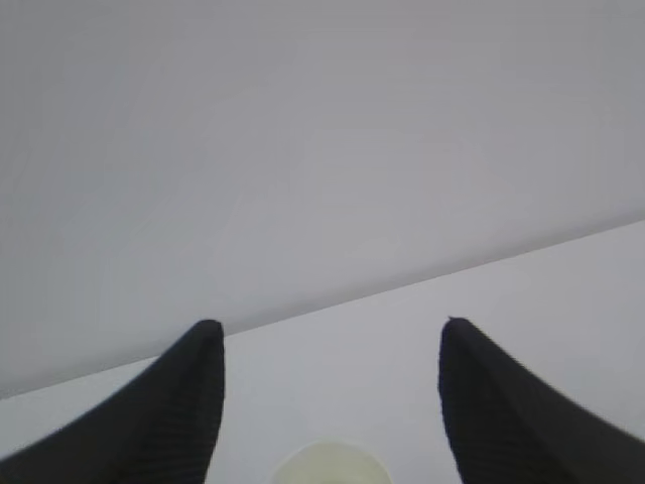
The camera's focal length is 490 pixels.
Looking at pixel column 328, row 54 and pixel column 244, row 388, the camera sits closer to pixel column 328, row 54.
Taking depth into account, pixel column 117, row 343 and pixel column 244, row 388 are 5.9 inches apart.
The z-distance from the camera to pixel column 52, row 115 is 14.3 inches.
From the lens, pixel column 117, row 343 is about 19.7 inches away.
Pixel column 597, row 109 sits 18.8 inches from the camera.
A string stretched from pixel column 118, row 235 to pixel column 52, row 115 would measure 4.4 inches.
